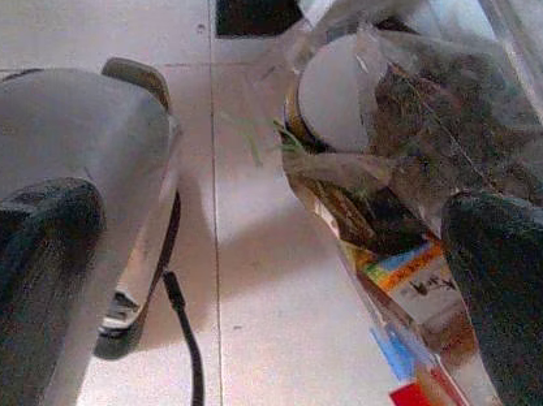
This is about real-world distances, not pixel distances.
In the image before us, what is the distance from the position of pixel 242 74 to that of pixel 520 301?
1.686 feet

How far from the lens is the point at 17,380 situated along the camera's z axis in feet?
0.226

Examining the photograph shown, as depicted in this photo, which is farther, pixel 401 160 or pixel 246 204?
pixel 246 204

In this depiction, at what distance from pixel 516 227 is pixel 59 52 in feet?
1.867

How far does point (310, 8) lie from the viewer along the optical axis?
516 millimetres

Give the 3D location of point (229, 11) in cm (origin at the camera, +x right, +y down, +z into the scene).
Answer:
(-4.5, -20.8, 55.7)

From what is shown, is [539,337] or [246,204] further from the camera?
[246,204]

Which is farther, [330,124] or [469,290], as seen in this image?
[330,124]

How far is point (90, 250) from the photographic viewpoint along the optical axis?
3.88 inches

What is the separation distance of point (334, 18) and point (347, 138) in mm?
148

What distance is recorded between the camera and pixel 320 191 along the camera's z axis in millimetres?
360

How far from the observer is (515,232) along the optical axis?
0.271 feet

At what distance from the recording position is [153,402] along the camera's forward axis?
0.555 metres

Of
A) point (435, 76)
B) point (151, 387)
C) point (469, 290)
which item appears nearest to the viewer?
point (469, 290)

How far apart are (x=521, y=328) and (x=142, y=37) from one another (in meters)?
0.550

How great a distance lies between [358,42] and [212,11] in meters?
0.274

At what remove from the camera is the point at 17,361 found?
0.068 metres

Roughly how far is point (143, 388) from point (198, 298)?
10.8cm

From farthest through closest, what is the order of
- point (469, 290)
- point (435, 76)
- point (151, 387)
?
point (151, 387), point (435, 76), point (469, 290)

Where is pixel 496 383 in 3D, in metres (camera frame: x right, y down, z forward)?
(0.038, 0.030, 0.093)

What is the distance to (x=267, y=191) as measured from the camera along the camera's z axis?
22.59 inches

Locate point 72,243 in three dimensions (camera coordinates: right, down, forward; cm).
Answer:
(-3.3, 0.7, 8.7)

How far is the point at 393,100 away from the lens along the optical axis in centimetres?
31.8
